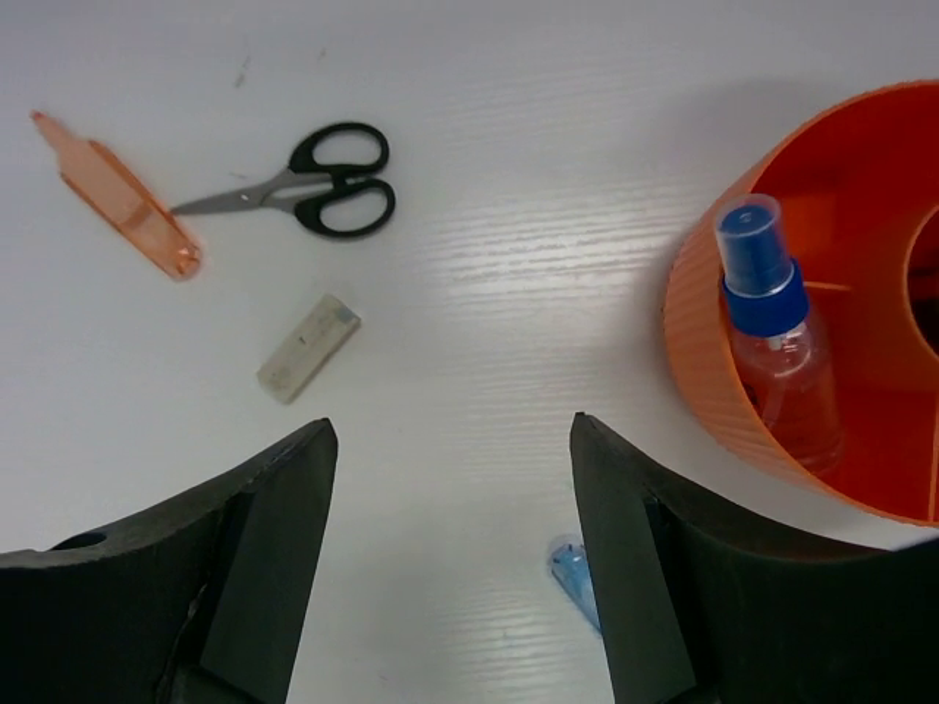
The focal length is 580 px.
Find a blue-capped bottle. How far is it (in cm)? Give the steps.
Pixel: (781, 348)
Edges: (733, 349), (822, 325)
Span in pixels = √((822 − 733)² + (349 − 325)²) = 92 px
True span ≈ 2.8 cm
Distance = focal length × true span ÷ span in pixels = 580 × 2.8 ÷ 92 = 17.7 cm
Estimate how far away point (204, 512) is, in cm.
8.6
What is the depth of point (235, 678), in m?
0.088
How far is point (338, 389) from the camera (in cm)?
28.4
